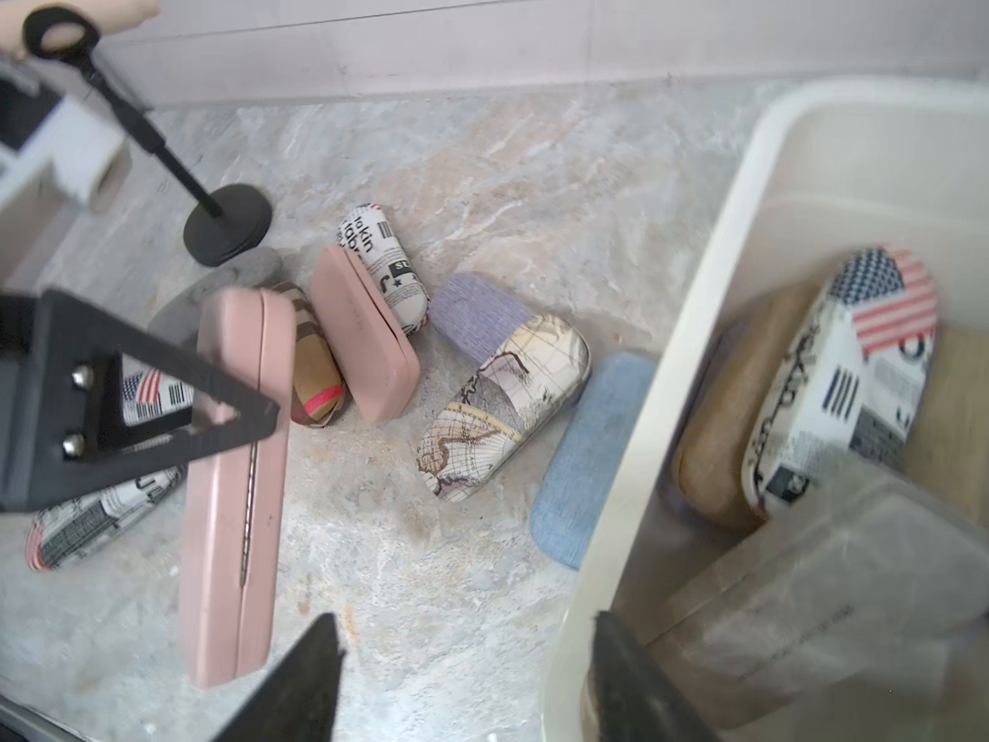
Measure the gap from the fingertips to the pink case near <250, 320>.
Approx. 185 mm.
